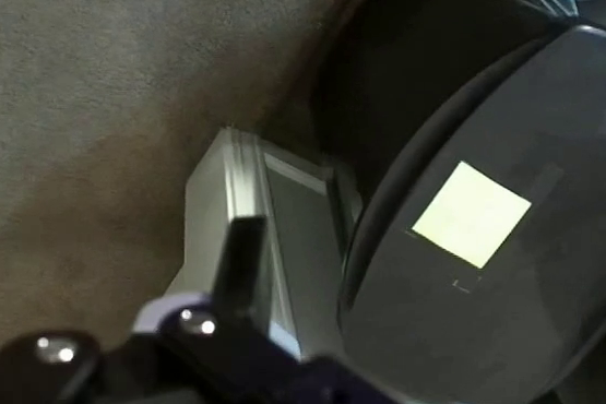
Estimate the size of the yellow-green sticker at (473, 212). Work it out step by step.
Actual span: about 7.5 cm
Edges: (446, 251), (495, 182)
Span in pixels = sqrt((495 - 446)^2 + (251 - 182)^2) = 85 px
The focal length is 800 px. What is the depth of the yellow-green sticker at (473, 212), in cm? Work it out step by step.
Depth = focal length * actual span / span in pixels = 800 * 7.5 / 85 = 70.6 cm
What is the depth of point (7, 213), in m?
1.26
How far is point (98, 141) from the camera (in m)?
1.23
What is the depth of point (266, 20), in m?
1.18
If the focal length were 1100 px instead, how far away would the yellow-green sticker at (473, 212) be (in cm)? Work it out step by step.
Depth = focal length * actual span / span in pixels = 1100 * 7.5 / 85 = 97.1 cm
